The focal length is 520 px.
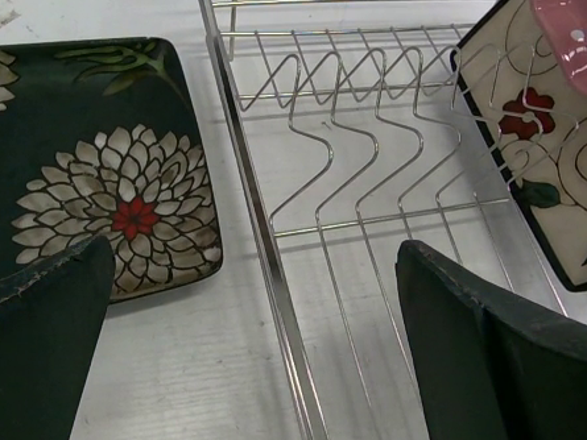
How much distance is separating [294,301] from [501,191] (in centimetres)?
19.3

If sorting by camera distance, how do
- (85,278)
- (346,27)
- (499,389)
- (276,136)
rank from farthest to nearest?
(346,27) > (276,136) > (85,278) > (499,389)

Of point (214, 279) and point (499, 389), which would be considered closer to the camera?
point (499, 389)

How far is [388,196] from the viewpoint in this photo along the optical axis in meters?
0.387

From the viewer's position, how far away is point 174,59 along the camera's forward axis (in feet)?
1.207

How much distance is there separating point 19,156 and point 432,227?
290 millimetres

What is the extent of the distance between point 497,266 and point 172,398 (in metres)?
0.243

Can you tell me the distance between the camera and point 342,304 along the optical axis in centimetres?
34.0

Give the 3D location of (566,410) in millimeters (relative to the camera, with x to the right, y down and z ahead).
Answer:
(34, 23, 66)

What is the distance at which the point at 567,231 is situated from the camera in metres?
0.348

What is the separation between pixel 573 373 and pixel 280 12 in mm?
434

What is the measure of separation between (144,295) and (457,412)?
0.222 metres

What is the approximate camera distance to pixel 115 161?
1.119ft

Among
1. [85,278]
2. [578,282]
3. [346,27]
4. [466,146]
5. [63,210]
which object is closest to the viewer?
[85,278]

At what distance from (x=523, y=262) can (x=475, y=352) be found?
32.3 centimetres

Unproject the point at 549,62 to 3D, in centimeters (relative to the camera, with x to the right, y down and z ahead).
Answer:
(17.7, -11.0, 35.9)

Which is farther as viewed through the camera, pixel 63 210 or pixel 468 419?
pixel 63 210

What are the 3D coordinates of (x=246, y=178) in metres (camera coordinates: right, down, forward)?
(-0.023, -0.020, 0.249)

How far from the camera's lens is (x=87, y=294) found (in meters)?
0.130

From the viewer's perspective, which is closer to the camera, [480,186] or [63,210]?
[63,210]

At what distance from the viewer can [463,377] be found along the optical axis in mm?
101

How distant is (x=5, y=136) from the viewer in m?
0.330

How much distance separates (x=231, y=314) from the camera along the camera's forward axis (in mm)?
324
